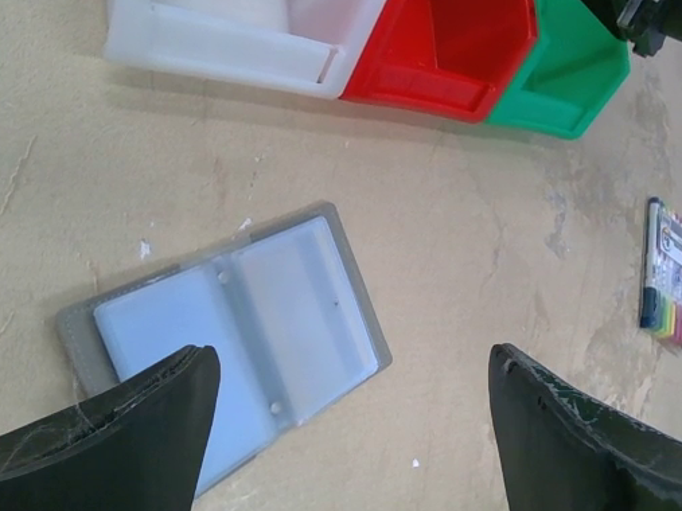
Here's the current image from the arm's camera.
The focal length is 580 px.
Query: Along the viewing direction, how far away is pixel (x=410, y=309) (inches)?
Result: 14.6
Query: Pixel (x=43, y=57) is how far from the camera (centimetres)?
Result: 25.6
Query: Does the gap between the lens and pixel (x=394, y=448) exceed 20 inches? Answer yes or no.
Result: No.
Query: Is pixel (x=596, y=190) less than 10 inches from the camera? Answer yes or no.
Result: No.
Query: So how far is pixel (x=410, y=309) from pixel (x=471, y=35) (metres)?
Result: 0.185
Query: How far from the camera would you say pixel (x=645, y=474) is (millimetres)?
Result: 66
